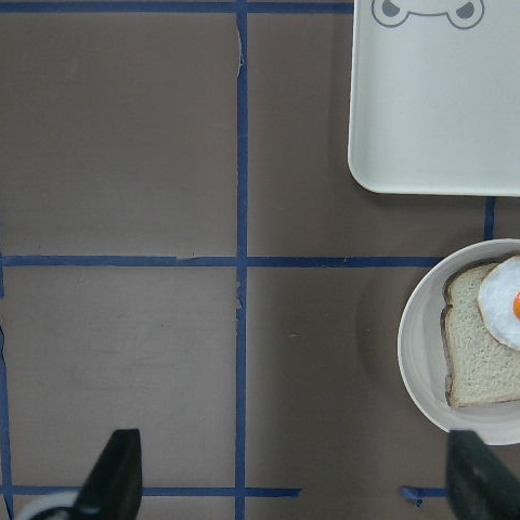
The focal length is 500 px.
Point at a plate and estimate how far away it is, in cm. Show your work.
Location: (519, 421)
Endpoints: (496, 239), (496, 444)
Span in pixels = 444 − 239 = 205 px
Real span ≈ 19.8 cm
Distance = focal length × real span ÷ span in pixels = 500 × 19.8 ÷ 205 = 48.3 cm
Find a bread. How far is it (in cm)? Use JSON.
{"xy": [490, 373], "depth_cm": 48.1}
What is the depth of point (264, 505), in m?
0.51
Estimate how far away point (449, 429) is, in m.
0.48
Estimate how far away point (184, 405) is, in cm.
50.4
